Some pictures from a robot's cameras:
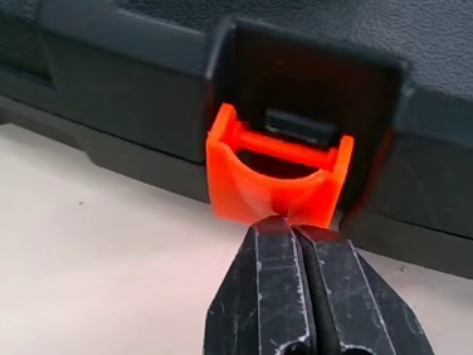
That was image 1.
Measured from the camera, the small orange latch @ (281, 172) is 4 inches away.
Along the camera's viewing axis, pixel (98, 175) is 6 inches out.
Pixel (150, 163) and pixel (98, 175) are 1 inch apart.
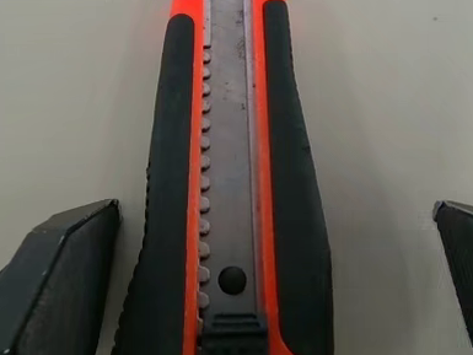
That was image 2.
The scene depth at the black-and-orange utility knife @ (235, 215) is 4 inches.
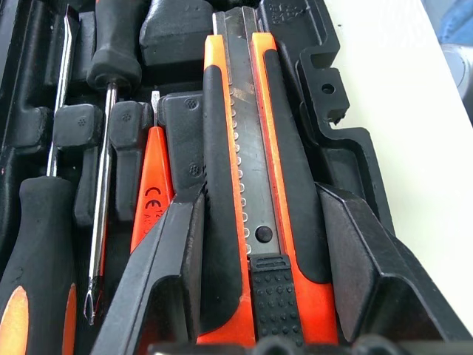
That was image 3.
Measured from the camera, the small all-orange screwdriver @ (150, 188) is 4 inches away.
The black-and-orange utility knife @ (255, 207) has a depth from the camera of 4 inches.
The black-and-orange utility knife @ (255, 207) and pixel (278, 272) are 1 inch apart.
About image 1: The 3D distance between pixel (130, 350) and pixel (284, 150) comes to 3 inches.
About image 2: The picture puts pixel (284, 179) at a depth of 3 inches.
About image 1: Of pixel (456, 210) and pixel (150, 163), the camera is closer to pixel (456, 210).
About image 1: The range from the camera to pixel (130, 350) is 5 inches.
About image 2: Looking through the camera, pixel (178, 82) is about 4 inches away.
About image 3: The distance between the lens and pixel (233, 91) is 5 inches.
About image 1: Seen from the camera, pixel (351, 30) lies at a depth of 4 inches.
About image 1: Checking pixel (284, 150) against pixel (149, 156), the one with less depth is pixel (284, 150).
